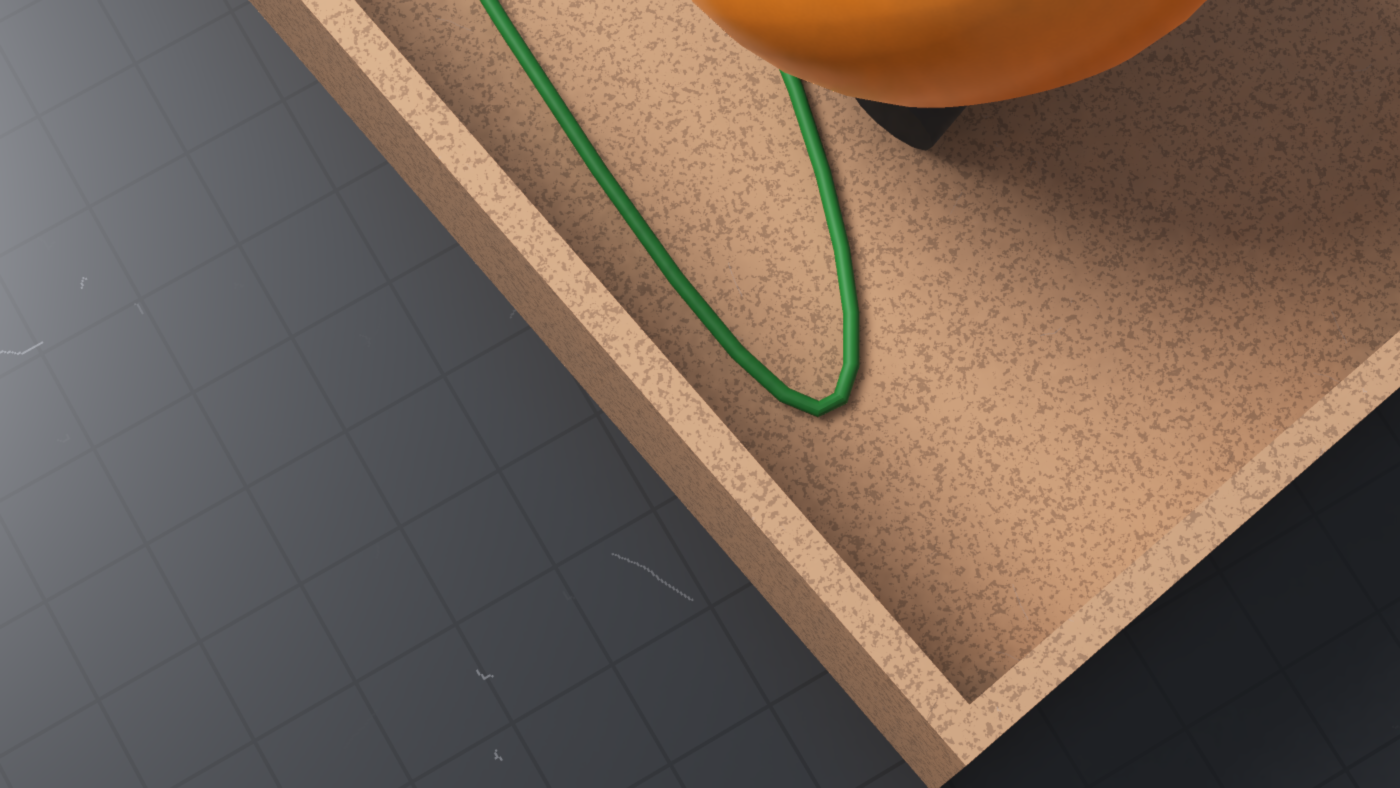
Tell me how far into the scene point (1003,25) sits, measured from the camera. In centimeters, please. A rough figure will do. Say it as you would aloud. forty-nine centimetres
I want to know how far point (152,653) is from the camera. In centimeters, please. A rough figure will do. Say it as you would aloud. fifty-nine centimetres
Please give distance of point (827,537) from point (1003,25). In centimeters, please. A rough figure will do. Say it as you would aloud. fifteen centimetres
